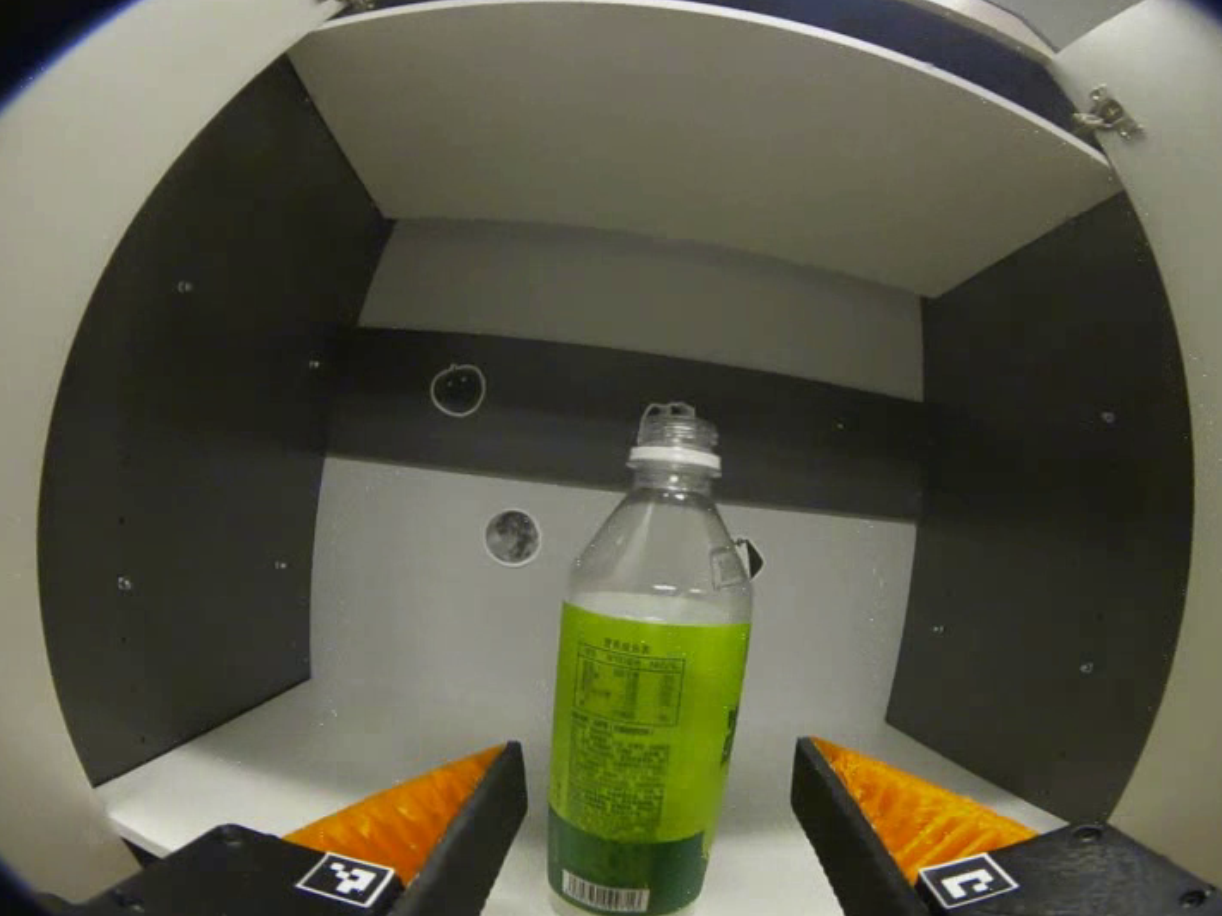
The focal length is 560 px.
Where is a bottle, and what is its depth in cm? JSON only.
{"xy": [655, 614], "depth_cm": 13.7}
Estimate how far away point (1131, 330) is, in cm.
20.2
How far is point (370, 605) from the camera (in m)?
0.346
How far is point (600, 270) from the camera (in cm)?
37.5
